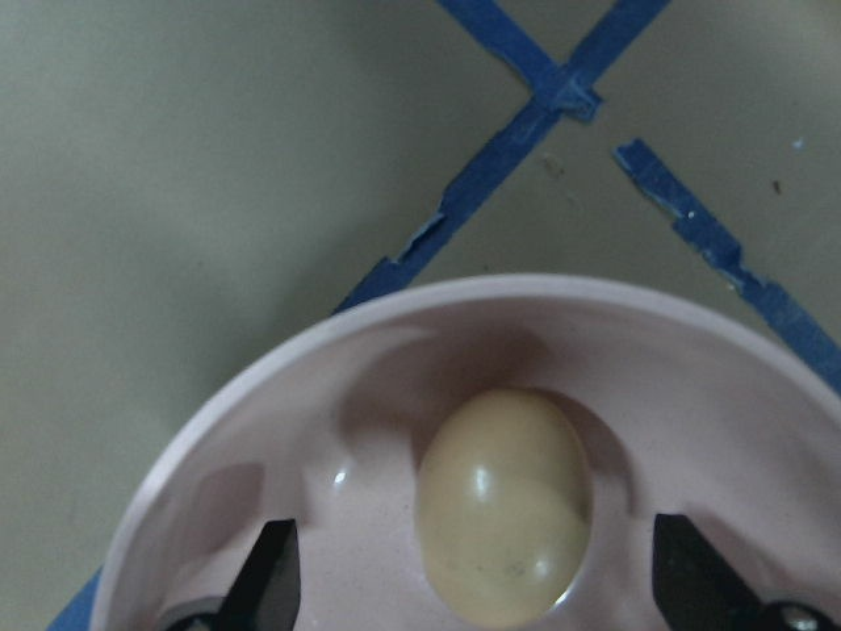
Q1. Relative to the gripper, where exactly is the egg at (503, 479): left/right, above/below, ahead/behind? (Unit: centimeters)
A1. right by 0.6, up by 2.3 and back by 2.1

